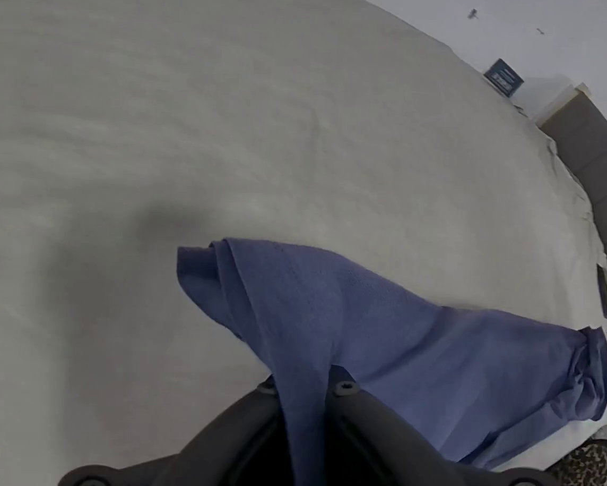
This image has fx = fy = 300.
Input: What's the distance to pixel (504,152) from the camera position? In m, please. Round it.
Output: Its depth is about 0.54 m.
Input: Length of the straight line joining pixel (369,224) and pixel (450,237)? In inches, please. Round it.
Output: It's about 5 in.
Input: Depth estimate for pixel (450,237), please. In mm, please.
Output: About 304 mm from the camera.
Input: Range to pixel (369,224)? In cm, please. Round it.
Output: 25 cm.
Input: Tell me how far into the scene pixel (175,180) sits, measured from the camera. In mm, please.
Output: It's about 193 mm away.
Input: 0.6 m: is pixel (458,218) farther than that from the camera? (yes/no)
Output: no
